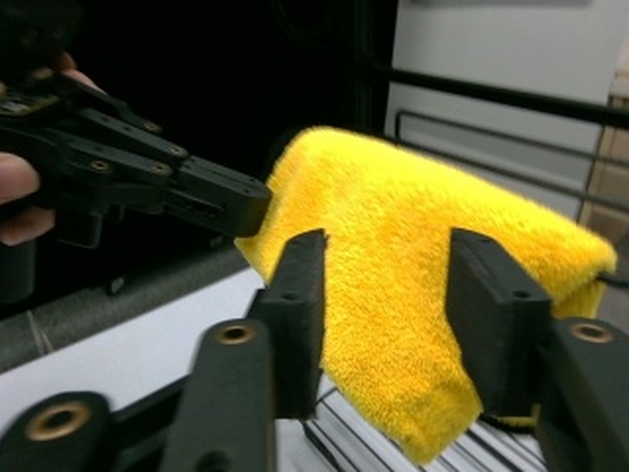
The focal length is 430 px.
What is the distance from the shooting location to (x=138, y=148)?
0.21m

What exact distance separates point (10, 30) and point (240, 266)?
1609 mm

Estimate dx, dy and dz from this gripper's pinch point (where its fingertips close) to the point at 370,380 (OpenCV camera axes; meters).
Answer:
(0.001, 0.044, 0.037)

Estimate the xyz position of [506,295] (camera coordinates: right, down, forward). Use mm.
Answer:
(34, 10, 72)

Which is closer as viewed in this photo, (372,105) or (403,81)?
(403,81)

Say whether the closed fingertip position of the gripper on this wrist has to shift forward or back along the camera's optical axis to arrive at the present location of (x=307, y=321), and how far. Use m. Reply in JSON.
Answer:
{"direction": "back", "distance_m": 0.037}

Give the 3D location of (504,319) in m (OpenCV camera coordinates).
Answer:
(0.033, 0.014, 0.071)

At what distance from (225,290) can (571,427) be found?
52.7 centimetres

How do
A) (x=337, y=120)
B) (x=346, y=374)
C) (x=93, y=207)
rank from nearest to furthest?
(x=346, y=374)
(x=93, y=207)
(x=337, y=120)

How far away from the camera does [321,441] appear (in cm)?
37.0

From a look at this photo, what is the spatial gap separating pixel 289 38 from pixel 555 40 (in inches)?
32.04

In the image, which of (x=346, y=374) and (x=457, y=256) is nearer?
(x=457, y=256)

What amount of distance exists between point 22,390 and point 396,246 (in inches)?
17.91

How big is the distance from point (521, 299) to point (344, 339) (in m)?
0.09

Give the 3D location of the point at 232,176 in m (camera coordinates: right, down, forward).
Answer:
(-0.038, -0.028, 0.205)

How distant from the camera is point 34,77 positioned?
198 mm

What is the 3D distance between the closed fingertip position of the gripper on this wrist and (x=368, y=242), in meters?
0.05

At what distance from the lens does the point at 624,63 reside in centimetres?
108.0

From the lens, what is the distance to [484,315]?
78mm

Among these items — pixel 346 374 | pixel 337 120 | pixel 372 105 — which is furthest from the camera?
pixel 337 120

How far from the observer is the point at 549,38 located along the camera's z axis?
1156 millimetres

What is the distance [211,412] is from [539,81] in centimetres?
143.7

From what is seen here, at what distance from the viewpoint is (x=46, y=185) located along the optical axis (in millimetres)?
174

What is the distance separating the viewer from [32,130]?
175 mm

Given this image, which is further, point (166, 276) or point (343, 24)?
point (166, 276)

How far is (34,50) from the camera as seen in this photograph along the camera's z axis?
0.19m

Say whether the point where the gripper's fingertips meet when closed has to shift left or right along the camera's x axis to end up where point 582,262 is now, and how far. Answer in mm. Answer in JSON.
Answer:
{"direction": "right", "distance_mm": 64}
